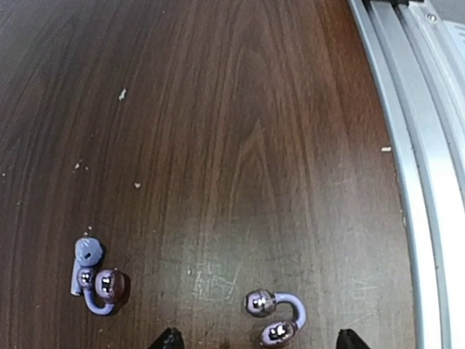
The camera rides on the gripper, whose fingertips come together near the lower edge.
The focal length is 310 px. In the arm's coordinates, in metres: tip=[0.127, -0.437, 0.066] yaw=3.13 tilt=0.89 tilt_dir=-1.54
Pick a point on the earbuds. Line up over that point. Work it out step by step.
Earbuds: at (278, 334)
Spot straight below the gripper: (263, 341)
Error right in the picture ≈ 0.006 m
Error up in the picture ≈ 0.003 m
Picture right, in the arm's axes = (cos(yaw), sin(yaw)) = (cos(3.13), sin(3.13)) = (-1.000, 0.012)
Picture up, in the arm's axes = (-sin(yaw), cos(yaw)) = (-0.012, -1.000)
Move = error right × picture right + error up × picture up = 0.006 × (-1.000, 0.012) + 0.003 × (-0.012, -1.000) = (-0.006, -0.003) m
New position = tip + move = (0.127, -0.437) + (-0.006, -0.003) = (0.121, -0.440) m
Length of the move = √((-0.006)² + (-0.003)²) = 0.007 m
Already lined up (within 0.02 m)? 0.007 < 0.02, so yes
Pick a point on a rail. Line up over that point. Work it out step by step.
Rail: at (416, 137)
Spot straight below the gripper: (263, 341)
Error right in the picture ≈ 0.099 m
Error up in the picture ≈ 0.116 m
Picture right, in the arm's axes = (cos(yaw), sin(yaw)) = (cos(3.13), sin(3.13)) = (-1.000, 0.012)
Picture up, in the arm's axes = (-sin(yaw), cos(yaw)) = (-0.012, -1.000)
Move = error right × picture right + error up × picture up = 0.099 × (-1.000, 0.012) + 0.116 × (-0.012, -1.000) = (-0.100, -0.115) m
New position = tip + move = (0.127, -0.437) + (-0.100, -0.115) = (0.027, -0.552) m
Length of the move = √((-0.100)² + (-0.115)²) = 0.152 m
Already lined up (within 0.02 m)? 0.152 ≥ 0.02, so no
